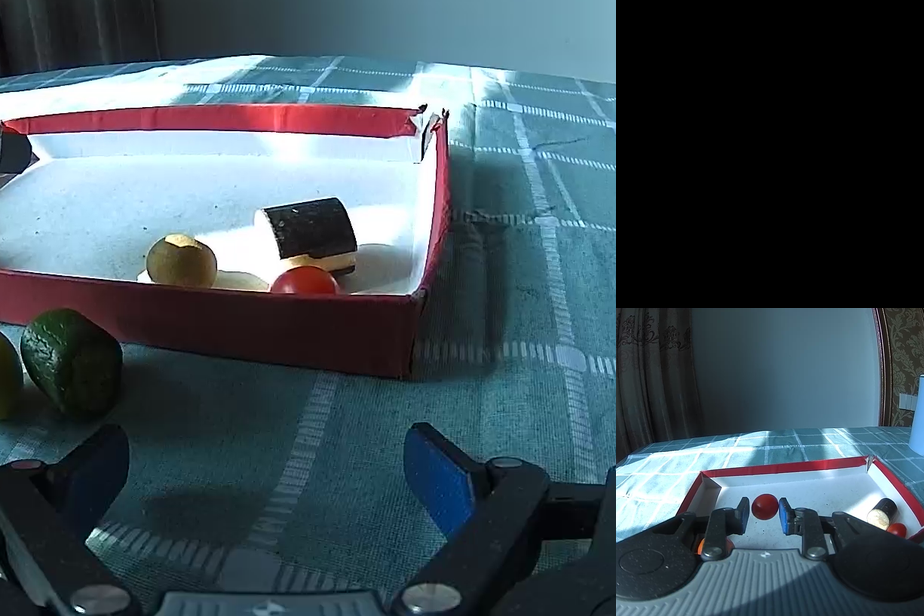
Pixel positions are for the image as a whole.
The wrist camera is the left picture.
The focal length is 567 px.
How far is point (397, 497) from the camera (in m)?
0.151
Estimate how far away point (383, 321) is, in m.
0.177
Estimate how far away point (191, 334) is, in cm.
20.1
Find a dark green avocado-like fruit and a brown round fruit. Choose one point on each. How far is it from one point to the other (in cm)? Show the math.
Dark green avocado-like fruit: pixel (72, 363), depth ≈ 17.5 cm
Brown round fruit: pixel (182, 264), depth ≈ 22.2 cm
Gap in the image plane ≈ 4.5 cm
Depth gap = 22.2 − 17.5 = 4.7 cm
Total distance = √(gap in the image plane² + depth gap²) = √(4.5² + 4.7²) = 6.5 cm
